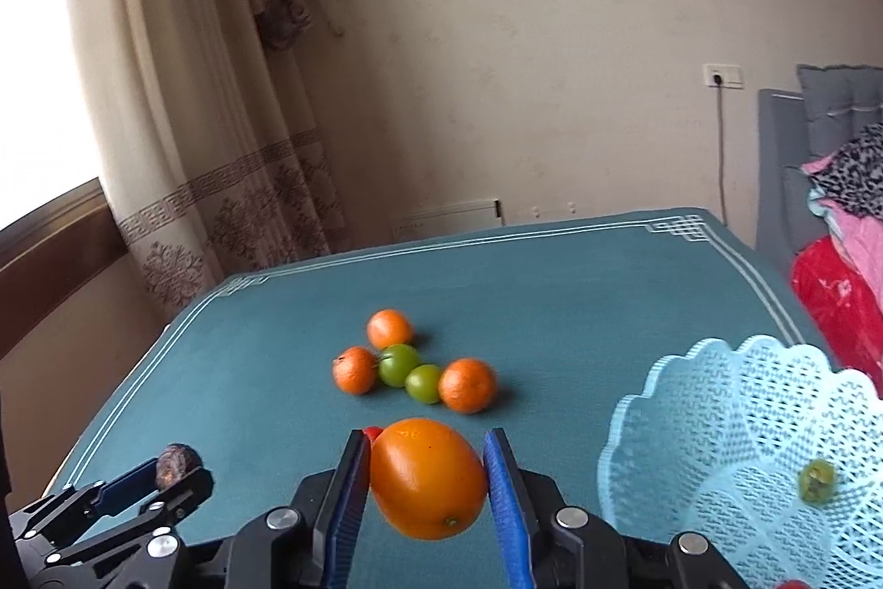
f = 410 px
<question>For the large orange fruit at 425,474, the stationary target, which direction must the pale blue lattice basket at 709,451 be moved horizontally in the image?</question>
<answer>Left.</answer>
<question>Answer farther or closer: relative to the camera, which way must the pale blue lattice basket at 709,451 move to reach the green tomato at 399,361?</question>
<answer>Farther.</answer>
<question>With the pale blue lattice basket at 709,451 as the goal, is the required motion of the green tomato at 399,361 to the left or to the right in the image?</question>
<answer>Right.</answer>
<question>Is the large orange fruit at 425,474 less wide than 3 inches?</question>
<answer>Yes.</answer>
<question>hey, quick one: if someone slid the large orange fruit at 425,474 over to the green tomato at 399,361, would it be getting closer to the camera or farther from it?</question>
<answer>Farther.</answer>
<question>Going by the picture alone, is the green tomato at 399,361 up or down from the pale blue lattice basket at 709,451? One word.</question>
<answer>Up.</answer>
